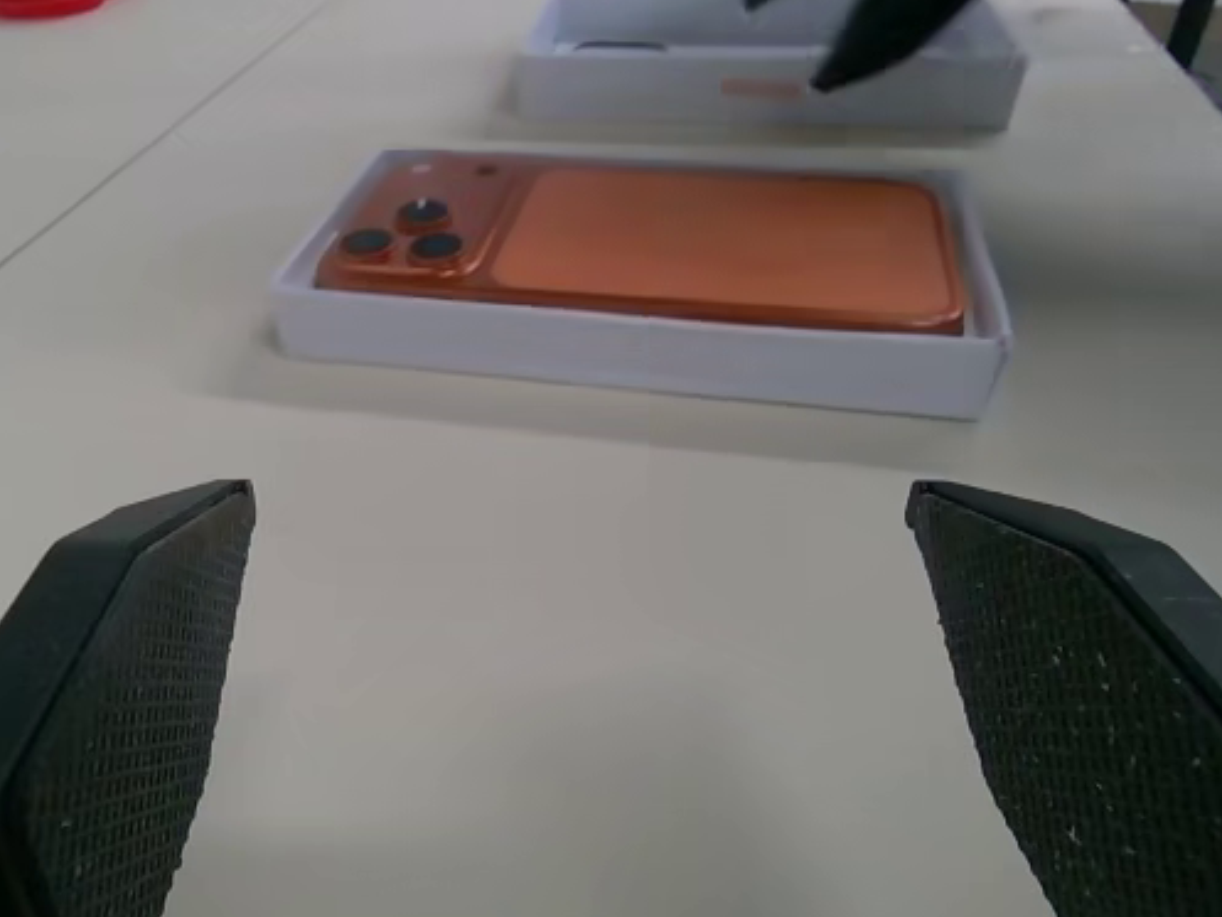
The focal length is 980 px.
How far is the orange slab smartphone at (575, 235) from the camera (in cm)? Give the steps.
Physical size ≈ 16.0 cm
Edge pixels: (341, 221), (954, 260)
Size in the image = sqrt((954 - 341)^2 + (260 - 221)^2) = 614 px
Distance from the camera = focal length * physical size / size in the image = 980 * 16.0 / 614 = 25.5 cm
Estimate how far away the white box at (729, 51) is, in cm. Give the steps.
Physical size ≈ 18.3 cm
Edge pixels: (525, 47), (1024, 59)
Size in the image = sqrt((1024 - 525)^2 + (59 - 47)^2) = 499 px
Distance from the camera = focal length * physical size / size in the image = 980 * 18.3 / 499 = 35.9 cm
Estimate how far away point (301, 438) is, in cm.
23.2
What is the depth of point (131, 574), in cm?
7.3
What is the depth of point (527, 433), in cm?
22.7
